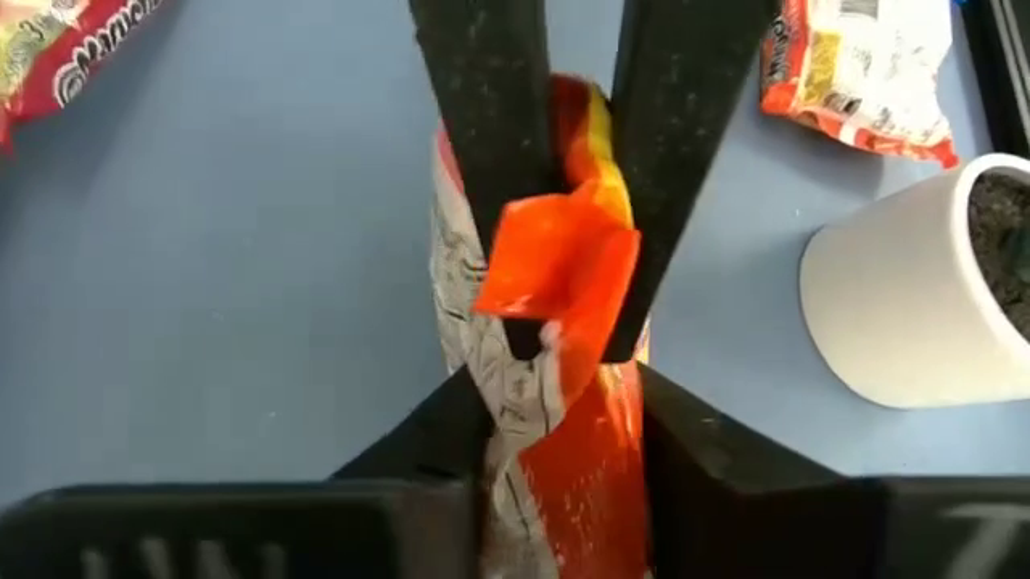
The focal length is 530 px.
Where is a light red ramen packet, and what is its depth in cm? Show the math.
Position in the image: (853, 50)
Endpoints: (762, 83), (935, 83)
Size in the image = 935 - 762 = 173 px
True size: about 9.3 cm
Distance = focal length * true size / size in the image = 530 * 9.3 / 173 = 28.5 cm
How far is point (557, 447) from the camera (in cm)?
7.0
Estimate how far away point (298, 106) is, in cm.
19.8
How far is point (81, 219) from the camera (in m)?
0.163
